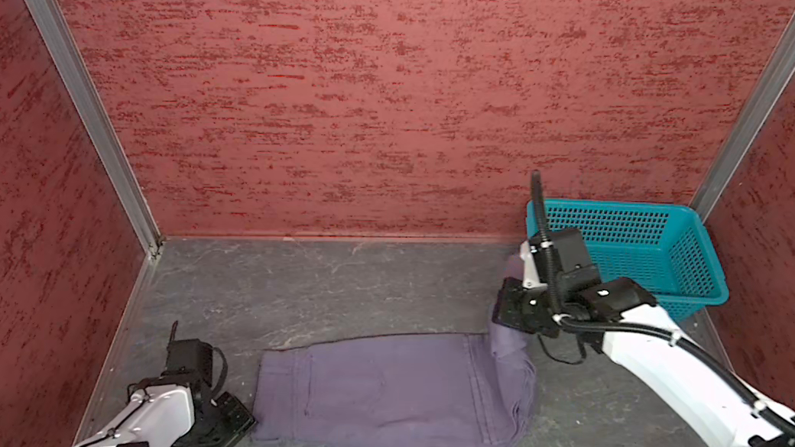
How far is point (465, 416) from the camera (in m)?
0.946
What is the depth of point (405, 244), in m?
1.248
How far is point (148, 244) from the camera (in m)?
1.255
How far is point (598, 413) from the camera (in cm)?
96.8
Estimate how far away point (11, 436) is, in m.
0.820
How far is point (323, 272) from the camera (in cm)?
118.6
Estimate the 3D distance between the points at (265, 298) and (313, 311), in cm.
10.8
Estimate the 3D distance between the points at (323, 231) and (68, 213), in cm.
50.9
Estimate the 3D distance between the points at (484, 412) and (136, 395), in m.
0.565
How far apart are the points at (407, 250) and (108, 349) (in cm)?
65.0
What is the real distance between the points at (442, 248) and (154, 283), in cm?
62.2
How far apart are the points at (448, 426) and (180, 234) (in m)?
0.757
